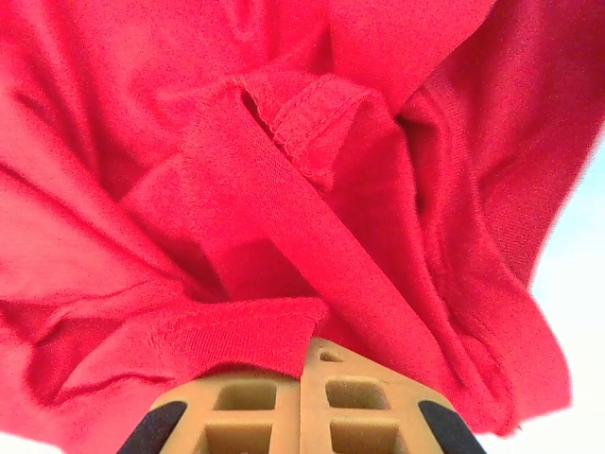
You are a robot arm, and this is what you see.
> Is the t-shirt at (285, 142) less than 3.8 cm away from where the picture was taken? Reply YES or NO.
NO.
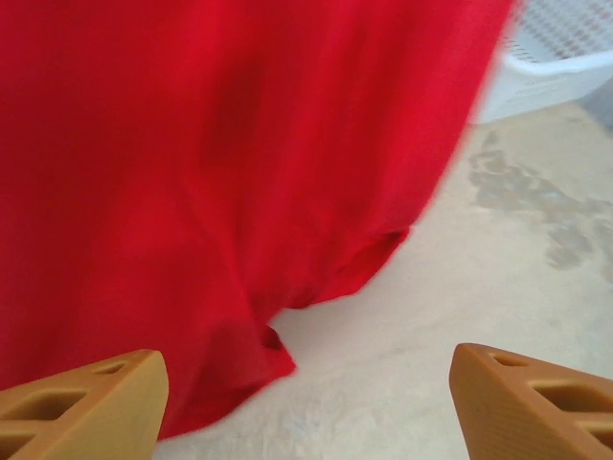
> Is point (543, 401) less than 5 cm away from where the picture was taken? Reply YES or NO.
NO.
